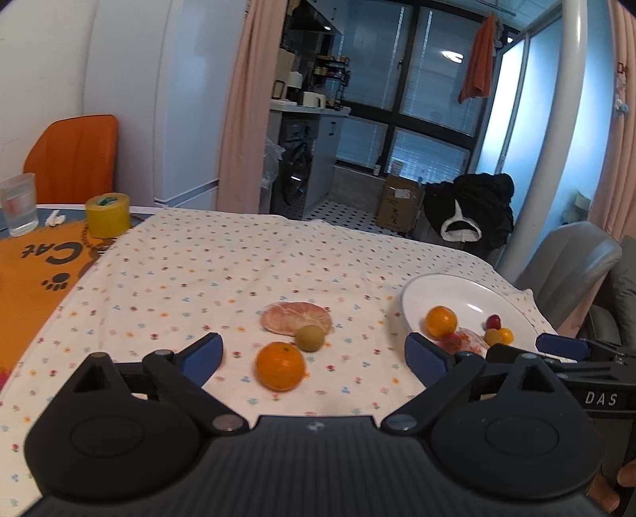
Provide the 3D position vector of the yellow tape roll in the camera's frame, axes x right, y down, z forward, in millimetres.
(-319, -84, 367)
